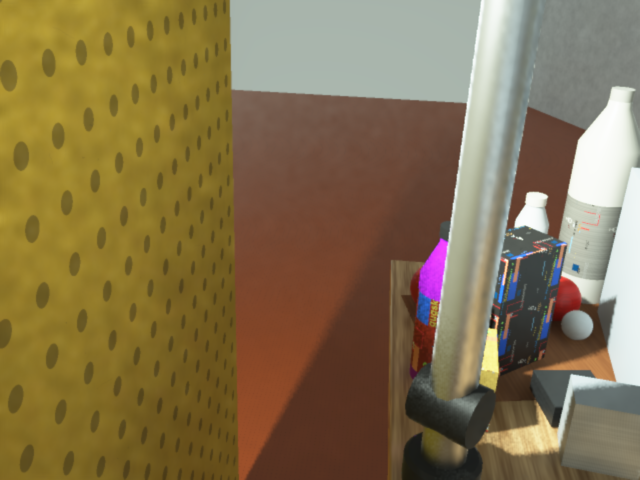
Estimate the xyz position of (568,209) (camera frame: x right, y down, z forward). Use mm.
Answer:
(364, -45, 958)

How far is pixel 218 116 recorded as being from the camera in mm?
951

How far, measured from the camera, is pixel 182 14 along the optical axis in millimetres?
750

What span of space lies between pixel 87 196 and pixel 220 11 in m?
0.478

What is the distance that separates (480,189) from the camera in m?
0.499

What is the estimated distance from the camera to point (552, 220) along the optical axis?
295.0cm

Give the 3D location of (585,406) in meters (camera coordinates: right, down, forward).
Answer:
(0.257, 0.161, 0.632)

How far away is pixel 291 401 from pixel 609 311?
99.7 cm

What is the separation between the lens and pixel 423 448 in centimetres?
61.6

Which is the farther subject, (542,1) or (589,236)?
(589,236)

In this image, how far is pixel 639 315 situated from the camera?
740 mm

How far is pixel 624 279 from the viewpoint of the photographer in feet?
2.715

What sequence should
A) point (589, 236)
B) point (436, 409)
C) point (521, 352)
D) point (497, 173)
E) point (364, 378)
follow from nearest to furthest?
point (497, 173) < point (436, 409) < point (521, 352) < point (589, 236) < point (364, 378)

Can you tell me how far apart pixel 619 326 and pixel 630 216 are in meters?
0.142

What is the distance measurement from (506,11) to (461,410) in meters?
0.327

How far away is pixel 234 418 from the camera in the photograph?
49.09 inches

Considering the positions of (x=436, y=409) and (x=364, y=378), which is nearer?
(x=436, y=409)

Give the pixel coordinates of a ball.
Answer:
(577,325)
